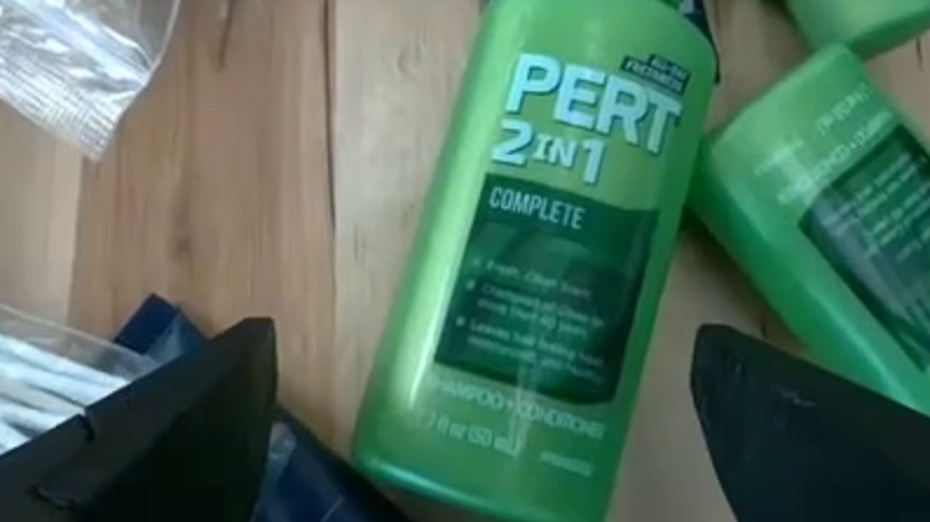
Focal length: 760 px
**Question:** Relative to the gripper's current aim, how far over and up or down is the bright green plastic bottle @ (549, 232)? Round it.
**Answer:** right: 1 centimetre, then up: 2 centimetres

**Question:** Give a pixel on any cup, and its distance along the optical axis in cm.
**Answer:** no cup visible

